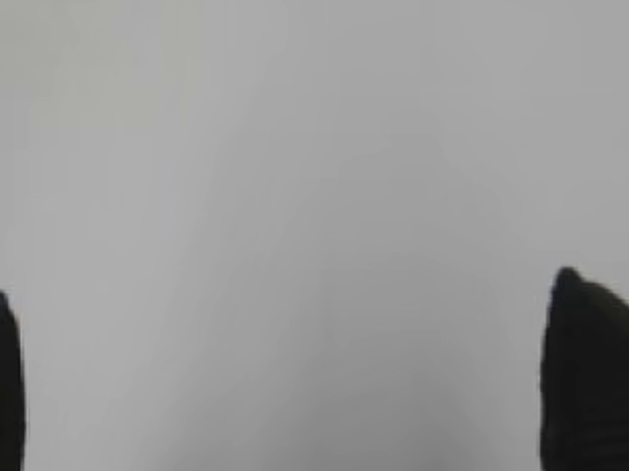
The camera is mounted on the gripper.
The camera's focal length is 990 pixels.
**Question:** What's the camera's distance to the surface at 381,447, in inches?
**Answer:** 14 inches from the camera.

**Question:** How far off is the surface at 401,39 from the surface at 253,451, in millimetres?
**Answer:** That's roughly 199 millimetres.

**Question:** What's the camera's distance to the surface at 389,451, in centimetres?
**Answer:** It's 34 centimetres away.

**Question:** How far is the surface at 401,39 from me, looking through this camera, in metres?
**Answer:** Looks like 0.44 metres.

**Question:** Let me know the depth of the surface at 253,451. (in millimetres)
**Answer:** Approximately 340 millimetres.

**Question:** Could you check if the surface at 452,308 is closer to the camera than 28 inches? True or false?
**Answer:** true

